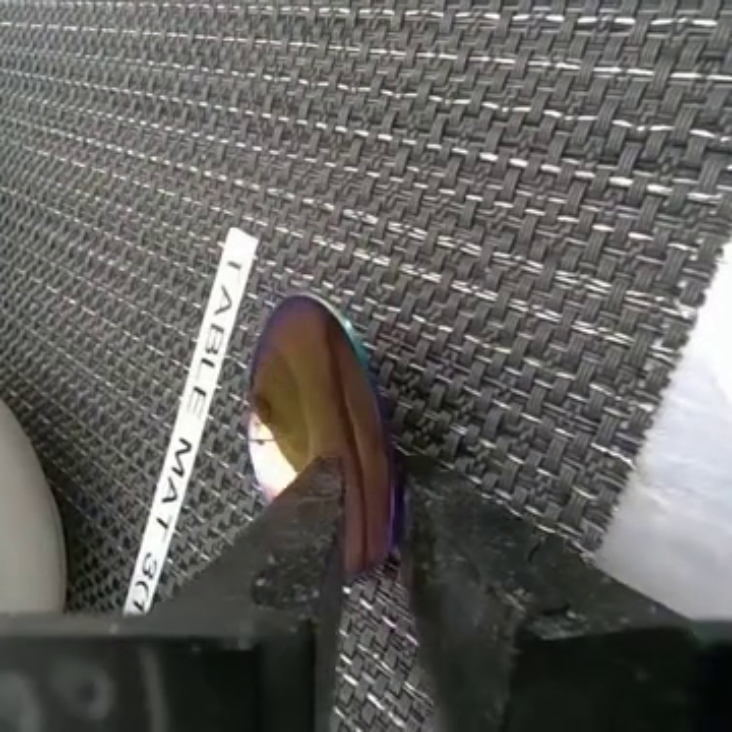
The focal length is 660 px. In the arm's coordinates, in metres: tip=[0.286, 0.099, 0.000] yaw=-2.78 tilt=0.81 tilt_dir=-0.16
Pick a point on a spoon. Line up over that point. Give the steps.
Spoon: at (324, 417)
Going straight down, the gripper lands at: (407, 474)
Offset right in the image ≈ -0.006 m
Offset up in the image ≈ 0.011 m
Image right, in the arm's axes = (cos(yaw), sin(yaw)) = (cos(-2.78), sin(-2.78)) = (-0.935, -0.354)
Image up, in the arm's axes = (-sin(yaw), cos(yaw)) = (0.354, -0.935)
Move = offset right × image right + offset up × image up = -0.006 × (-0.935, -0.354) + 0.011 × (0.354, -0.935) = (0.010, -0.008) m
Target = tip + move = (0.286, 0.099) + (0.010, -0.008) = (0.296, 0.091) m
Length of the move = √(0.010² + (-0.008)²) = 0.013 m
Lined up before moving (within 0.02 m)? 0.013 < 0.02, so yes
